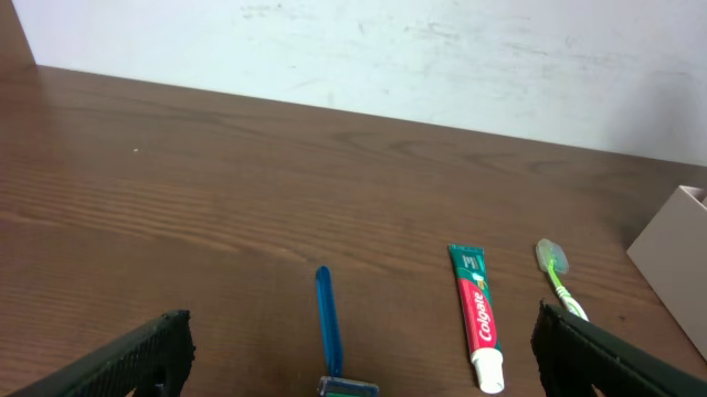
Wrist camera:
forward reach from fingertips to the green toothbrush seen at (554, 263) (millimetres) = 214
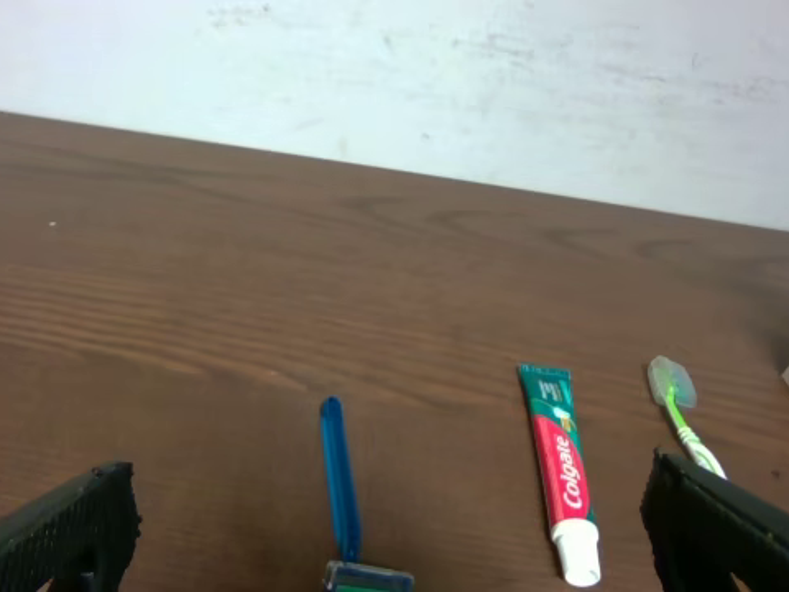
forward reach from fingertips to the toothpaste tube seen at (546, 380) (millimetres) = 212
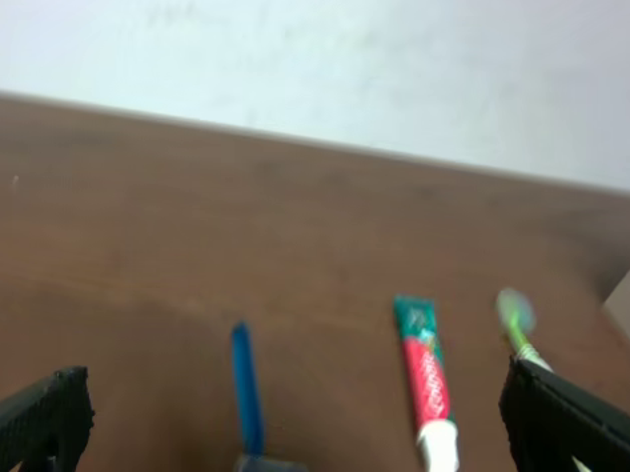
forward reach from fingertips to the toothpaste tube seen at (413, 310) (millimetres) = 209
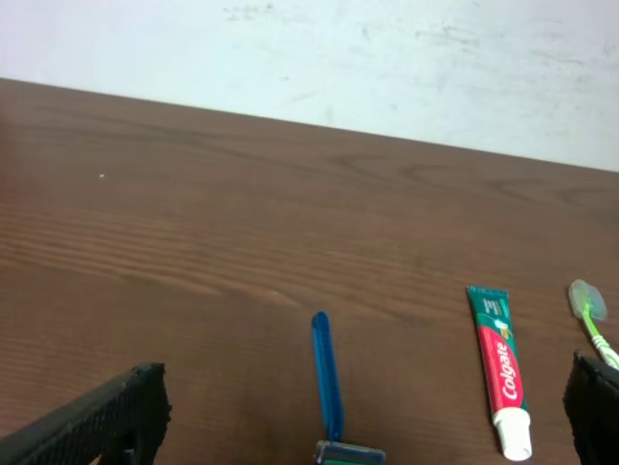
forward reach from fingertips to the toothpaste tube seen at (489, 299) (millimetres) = 212
